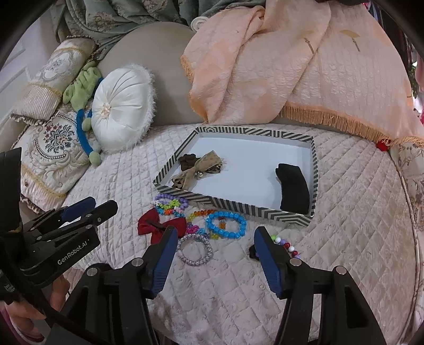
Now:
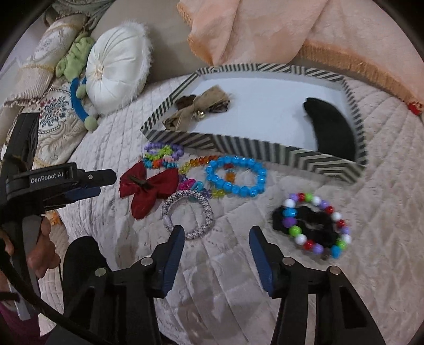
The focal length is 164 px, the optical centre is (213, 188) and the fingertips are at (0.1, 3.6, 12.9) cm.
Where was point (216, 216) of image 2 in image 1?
[214, 250]
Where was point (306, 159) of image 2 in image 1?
[272, 214]
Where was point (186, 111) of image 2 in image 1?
[189, 173]
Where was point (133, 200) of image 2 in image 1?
[152, 238]
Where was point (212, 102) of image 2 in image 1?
[209, 165]
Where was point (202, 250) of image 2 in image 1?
[205, 272]
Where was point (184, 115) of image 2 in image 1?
[188, 176]
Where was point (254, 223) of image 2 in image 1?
[239, 254]
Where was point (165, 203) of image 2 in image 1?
[179, 242]
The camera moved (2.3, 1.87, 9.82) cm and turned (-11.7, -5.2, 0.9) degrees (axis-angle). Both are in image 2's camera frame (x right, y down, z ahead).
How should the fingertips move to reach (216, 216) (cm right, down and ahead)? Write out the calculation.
In image 1: (214, 250)
Lens distortion: small
Corrected for the turn = (214, 250) rotated by (11.7, 5.2, -0.9) degrees = (229, 214)
Disparity in x = 229 − 216 = 13 px
Pixels from centre = 229 − 213 = 16 px
Depth = (focal length × move right − pixels from centre × move ahead) ÷ disparity = (164 × 2.3 − 16 × 9.82) ÷ 13 = (377.2 − 157.12) ÷ 13 = 220.08 ÷ 13 = 16.9 cm
Right of the camera = (x − centre x) × depth ÷ focal length = (216 − 213) × 16.9 ÷ 164 = 0.3 cm
Down from the camera = (y − centre y) × depth ÷ focal length = (216 − 188) × 16.9 ÷ 164 = 2.9 cm
From the fingertips = (right, down, depth) − fingertips = (0.3, 2.9, 16.9) − (0.1, 3.6, 12.9) = (0.2, -0.7, 4.0) cm
Between the fingers? no
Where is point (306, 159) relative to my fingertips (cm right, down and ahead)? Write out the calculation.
In image 1: (272, 214)
Lens distortion: too large to triangulate
Estimated depth ≈ 14.6 cm
Right of the camera ≈ 9.5 cm
Down from the camera ≈ -2.9 cm
From the fingertips = (right, down, depth) − fingertips = (9.5, -2.9, 14.6) − (0.1, 3.6, 12.9) = (9.4, -6.5, 1.7) cm
Between the fingers? no
